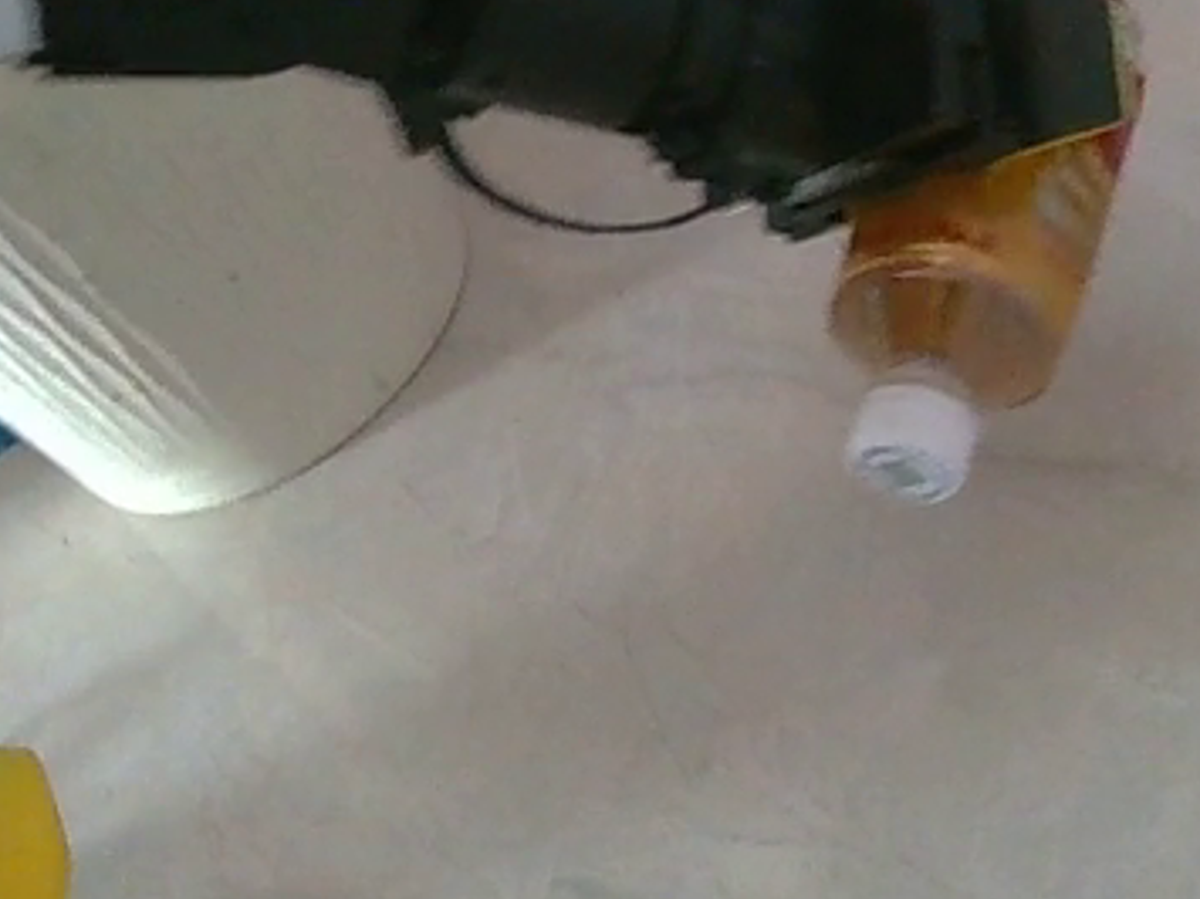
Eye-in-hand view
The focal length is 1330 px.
Q1. Would pulling the white cap located at <910, 441> to the right bring it closer to the centre of the photo?
A1. no

Q2. If you stood in front of the camera facing into its lens, which hand would be on the side of the white cap located at <910, 441>: left or right?
A2. left

Q3. Suppose the picture is rotated 270 degrees counterclockwise. Is the bottle located at <965, 272> then in the top or bottom half?
A3. bottom

